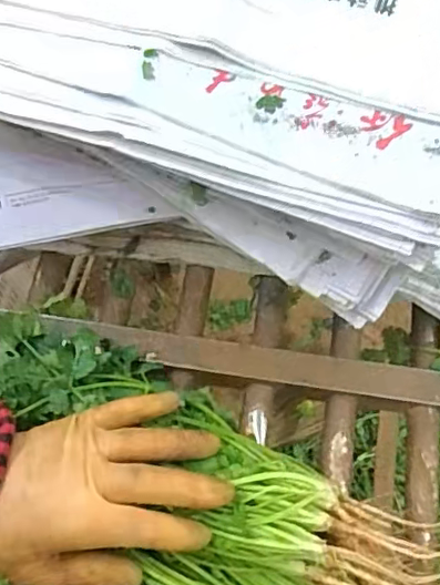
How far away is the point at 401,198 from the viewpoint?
0.344 metres

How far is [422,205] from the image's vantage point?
0.341 meters

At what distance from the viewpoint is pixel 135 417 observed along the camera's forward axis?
388mm

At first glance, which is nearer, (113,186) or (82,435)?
(82,435)

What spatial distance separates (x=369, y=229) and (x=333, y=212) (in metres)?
0.023

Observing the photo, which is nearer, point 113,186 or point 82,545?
point 82,545

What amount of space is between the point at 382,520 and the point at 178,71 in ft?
1.007

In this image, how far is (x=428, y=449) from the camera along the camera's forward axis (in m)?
0.425

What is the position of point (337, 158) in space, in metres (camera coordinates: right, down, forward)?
(0.066, -0.075, 0.354)

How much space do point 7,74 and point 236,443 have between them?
26.8 centimetres

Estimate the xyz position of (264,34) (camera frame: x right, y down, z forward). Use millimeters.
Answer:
(27, -154, 381)

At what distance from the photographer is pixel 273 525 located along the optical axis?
360 mm

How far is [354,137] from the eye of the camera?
36.1 cm

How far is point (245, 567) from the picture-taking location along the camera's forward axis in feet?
1.227

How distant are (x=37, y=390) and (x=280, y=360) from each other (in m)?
0.167

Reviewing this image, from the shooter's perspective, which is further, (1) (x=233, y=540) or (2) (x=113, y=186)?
(2) (x=113, y=186)

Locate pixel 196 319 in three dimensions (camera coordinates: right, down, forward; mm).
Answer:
(-18, 22, 476)

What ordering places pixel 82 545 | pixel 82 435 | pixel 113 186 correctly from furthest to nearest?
pixel 113 186
pixel 82 435
pixel 82 545

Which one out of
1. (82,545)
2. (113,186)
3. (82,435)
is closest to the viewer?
(82,545)

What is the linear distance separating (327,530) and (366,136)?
0.767 ft

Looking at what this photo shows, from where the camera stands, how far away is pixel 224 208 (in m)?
0.407

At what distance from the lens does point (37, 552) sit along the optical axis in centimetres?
32.7

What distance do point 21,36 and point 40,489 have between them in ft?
0.891
